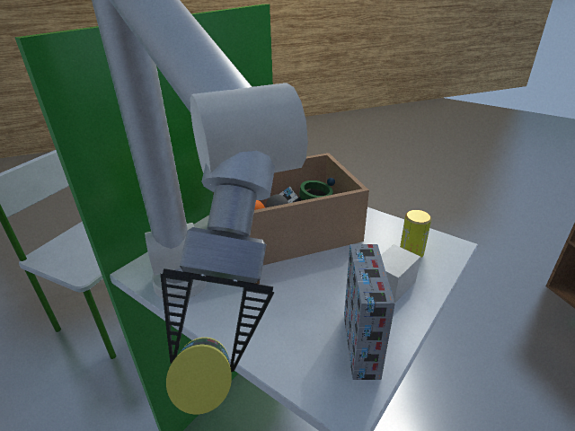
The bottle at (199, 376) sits 340 millimetres from the camera.
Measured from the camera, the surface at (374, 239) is 1142 millimetres away.
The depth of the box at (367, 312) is 659 millimetres.
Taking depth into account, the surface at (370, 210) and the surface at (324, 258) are 292 millimetres apart.
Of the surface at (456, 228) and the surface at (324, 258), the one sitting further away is the surface at (456, 228).
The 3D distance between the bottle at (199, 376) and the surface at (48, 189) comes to 1767 millimetres.
